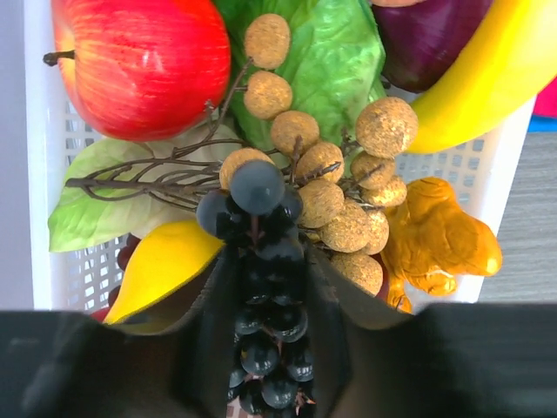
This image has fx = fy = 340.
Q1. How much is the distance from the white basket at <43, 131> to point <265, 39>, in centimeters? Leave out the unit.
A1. 13.1

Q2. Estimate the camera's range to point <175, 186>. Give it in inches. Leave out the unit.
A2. 6.9

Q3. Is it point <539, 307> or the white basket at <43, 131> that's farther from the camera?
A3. white basket at <43, 131>

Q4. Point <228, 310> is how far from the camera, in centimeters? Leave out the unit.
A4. 10.1

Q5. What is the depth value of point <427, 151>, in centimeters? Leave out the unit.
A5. 20.6

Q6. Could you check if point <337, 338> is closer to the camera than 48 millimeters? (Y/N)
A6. N

